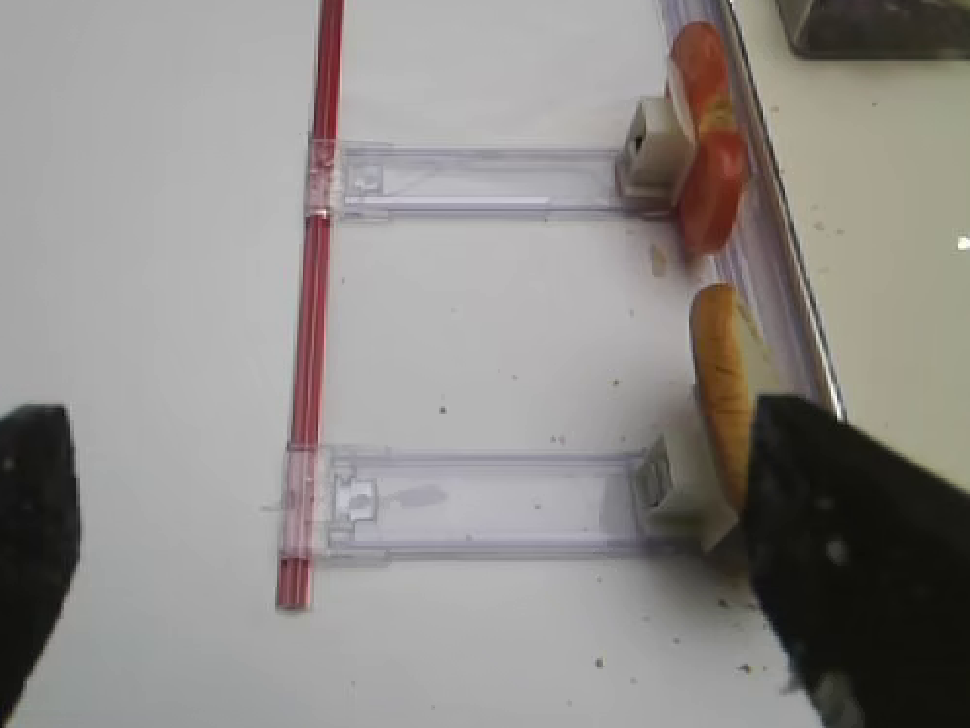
The tomato slice located at (x=709, y=198): nearer than 200 mm to the end effector's fingertips? (Y/N)
Answer:
N
